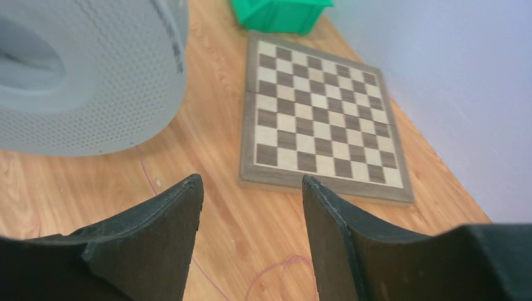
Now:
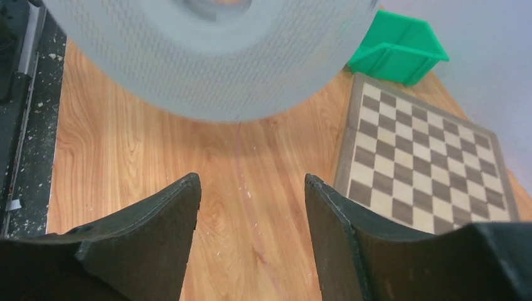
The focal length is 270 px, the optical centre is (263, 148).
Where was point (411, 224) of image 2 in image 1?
[318, 173]
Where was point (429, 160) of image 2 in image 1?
[326, 107]
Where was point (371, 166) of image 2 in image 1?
[274, 126]
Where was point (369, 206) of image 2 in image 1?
[276, 165]
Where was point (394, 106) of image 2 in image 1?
[290, 60]
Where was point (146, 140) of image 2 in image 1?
[22, 154]
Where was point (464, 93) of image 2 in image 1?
[353, 34]
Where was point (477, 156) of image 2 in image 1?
[367, 94]
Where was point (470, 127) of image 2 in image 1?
[359, 68]
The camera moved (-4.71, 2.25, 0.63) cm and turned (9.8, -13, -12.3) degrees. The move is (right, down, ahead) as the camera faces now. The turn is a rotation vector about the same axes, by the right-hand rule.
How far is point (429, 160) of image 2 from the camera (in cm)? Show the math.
Match in image 1: (326, 107)
Lens distortion: small
Without the rotation = (326, 107) rotated by (-9.8, 13, 12.3) degrees = (397, 174)
Disparity in x = 397 - 429 = -32 px
Pixels from centre = 397 - 263 = 134 px
Depth = (focal length * move right - pixels from centre * move ahead) / disparity = (270 * (-4.71) - 134 * 0.63) / (-32) = (-1271.7 - 84.42) / (-32) = -1356.12 / (-32) = 42.4 cm
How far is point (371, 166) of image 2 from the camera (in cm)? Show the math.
Match in image 1: (274, 126)
Lens distortion: small
Without the rotation = (274, 126) rotated by (-9.8, 13, 12.3) degrees = (336, 182)
Disparity in x = 336 - 371 = -35 px
Pixels from centre = 336 - 263 = 73 px
Depth = (focal length * move right - pixels from centre * move ahead) / disparity = (270 * (-4.71) - 73 * 0.63) / (-35) = (-1271.7 - 45.99) / (-35) = -1317.69 / (-35) = 37.6 cm
